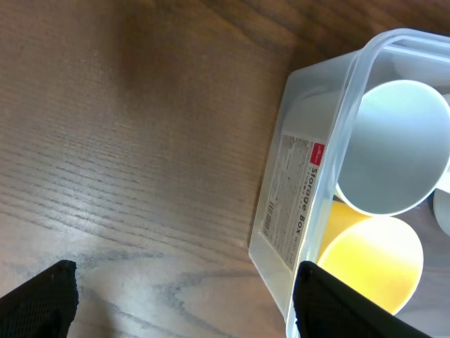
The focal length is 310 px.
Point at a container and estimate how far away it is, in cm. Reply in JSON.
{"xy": [432, 59], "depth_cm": 15.9}
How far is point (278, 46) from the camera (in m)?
0.23
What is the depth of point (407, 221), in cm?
29.0
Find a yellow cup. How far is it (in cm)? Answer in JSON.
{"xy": [371, 249], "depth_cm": 19.8}
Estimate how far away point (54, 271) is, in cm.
8.7
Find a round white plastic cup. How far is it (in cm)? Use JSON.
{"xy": [398, 150], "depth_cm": 20.1}
